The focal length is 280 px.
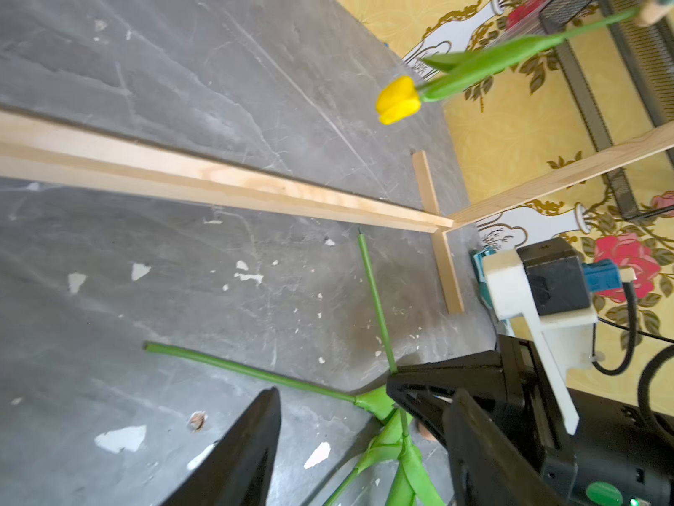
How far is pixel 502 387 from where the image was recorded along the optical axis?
0.175 metres

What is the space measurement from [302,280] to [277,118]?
16.5 centimetres

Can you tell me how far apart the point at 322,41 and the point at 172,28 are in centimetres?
22.6

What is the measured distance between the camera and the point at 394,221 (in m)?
0.360

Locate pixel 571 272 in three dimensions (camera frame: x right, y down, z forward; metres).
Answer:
(0.117, 0.009, 0.132)

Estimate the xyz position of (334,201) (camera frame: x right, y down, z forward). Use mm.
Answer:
(-2, -46, 266)

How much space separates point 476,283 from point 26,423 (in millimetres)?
600

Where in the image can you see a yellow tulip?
(396,104)

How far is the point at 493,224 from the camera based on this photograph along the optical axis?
69.9cm

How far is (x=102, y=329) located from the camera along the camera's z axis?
0.561ft

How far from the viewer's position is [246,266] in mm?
238

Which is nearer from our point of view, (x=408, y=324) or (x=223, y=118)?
(x=223, y=118)

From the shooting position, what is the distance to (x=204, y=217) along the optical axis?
0.225 m

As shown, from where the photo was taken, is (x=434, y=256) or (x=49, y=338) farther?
(x=434, y=256)

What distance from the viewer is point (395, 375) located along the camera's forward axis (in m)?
0.218

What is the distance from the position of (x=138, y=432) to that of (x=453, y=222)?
17.05 inches

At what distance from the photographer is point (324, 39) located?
410mm
